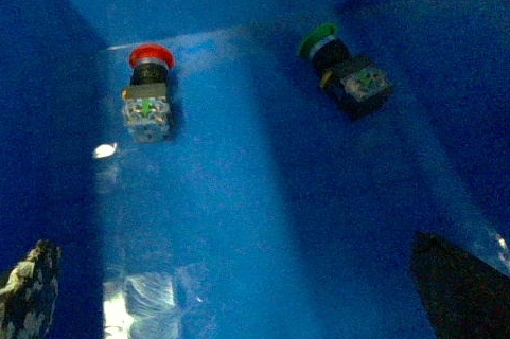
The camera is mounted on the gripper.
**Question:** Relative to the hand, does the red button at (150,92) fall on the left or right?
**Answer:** left

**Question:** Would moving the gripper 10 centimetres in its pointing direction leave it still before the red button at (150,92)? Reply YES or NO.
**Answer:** YES.

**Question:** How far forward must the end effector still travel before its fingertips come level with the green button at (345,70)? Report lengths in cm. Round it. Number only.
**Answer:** 25

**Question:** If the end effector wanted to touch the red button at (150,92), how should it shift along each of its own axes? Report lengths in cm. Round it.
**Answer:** 5 left, 5 down, 23 forward

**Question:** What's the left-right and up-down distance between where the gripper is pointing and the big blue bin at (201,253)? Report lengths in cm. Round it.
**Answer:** 1 left, 13 down

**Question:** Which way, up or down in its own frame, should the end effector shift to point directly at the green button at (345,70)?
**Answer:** down

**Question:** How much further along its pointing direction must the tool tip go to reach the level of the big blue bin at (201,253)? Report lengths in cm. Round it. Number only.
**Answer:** 14

